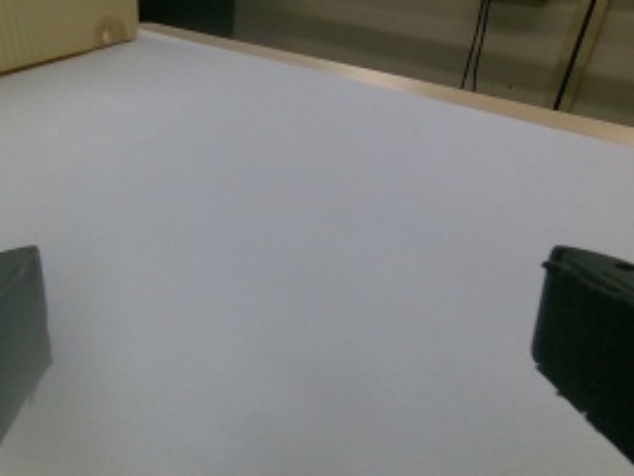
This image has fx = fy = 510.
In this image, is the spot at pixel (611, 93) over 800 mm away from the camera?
Yes.

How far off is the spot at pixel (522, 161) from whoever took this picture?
Around 36.1 cm.

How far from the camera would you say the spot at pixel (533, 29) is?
Around 141.4 cm.

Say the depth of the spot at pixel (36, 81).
Around 44.7 cm.

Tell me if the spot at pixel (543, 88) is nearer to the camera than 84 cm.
No.

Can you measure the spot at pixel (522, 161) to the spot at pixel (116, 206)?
Around 26.4 cm.

